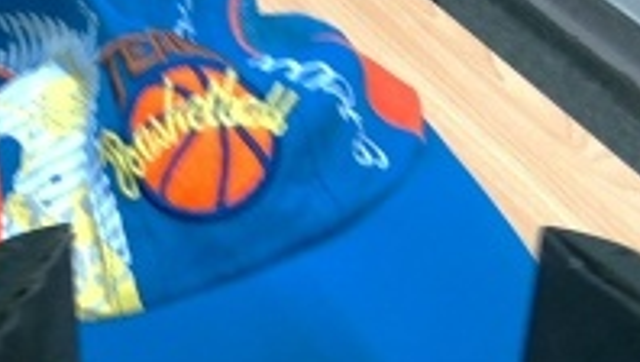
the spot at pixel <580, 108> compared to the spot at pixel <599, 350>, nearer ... spot at pixel <599, 350>
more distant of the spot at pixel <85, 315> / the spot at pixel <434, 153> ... spot at pixel <434, 153>
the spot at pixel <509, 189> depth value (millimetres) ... 500
